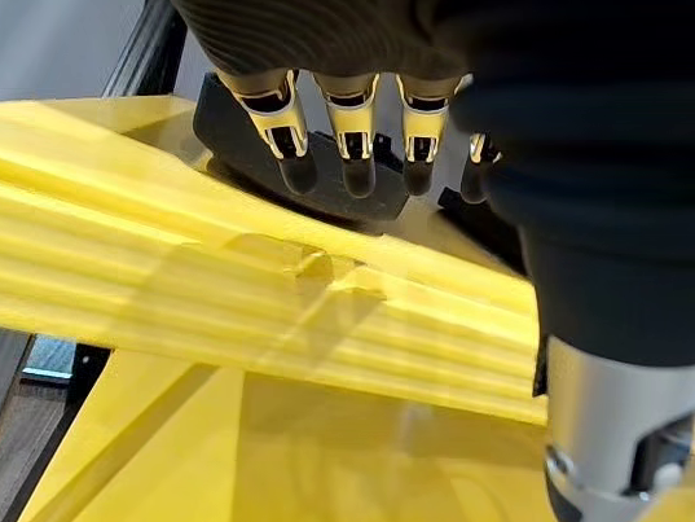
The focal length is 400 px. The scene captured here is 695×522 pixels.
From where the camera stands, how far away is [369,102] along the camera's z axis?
16.2 cm

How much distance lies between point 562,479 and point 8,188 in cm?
16.3

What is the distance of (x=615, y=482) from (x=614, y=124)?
6.0cm

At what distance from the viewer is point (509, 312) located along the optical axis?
19.6cm

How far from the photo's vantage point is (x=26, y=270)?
0.131m

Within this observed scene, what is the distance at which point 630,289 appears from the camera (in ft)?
0.174

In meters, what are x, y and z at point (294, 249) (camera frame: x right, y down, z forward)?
(-0.020, -0.004, 0.160)

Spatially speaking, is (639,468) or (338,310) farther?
(338,310)

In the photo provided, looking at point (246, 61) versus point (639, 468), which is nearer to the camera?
point (639, 468)

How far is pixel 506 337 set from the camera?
178 mm

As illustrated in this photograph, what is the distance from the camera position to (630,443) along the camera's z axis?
2.44 inches

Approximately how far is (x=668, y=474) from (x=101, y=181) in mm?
168

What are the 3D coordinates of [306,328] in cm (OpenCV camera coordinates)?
(-1.6, 2.6, 15.7)

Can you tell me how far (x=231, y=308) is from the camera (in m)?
0.149

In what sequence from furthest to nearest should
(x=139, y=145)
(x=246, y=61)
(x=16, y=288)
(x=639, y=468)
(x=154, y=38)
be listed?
(x=154, y=38) > (x=139, y=145) > (x=16, y=288) > (x=246, y=61) > (x=639, y=468)

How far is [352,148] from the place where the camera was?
0.173 m

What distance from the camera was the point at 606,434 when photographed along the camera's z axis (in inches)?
2.48

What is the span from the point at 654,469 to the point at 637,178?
50mm

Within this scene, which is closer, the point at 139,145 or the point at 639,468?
the point at 639,468

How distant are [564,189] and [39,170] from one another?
0.486 feet

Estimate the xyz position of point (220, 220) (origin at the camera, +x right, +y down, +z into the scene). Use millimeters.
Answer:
(-46, -14, 155)

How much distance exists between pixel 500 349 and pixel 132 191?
0.160 m

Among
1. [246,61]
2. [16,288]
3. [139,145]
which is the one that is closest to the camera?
[246,61]
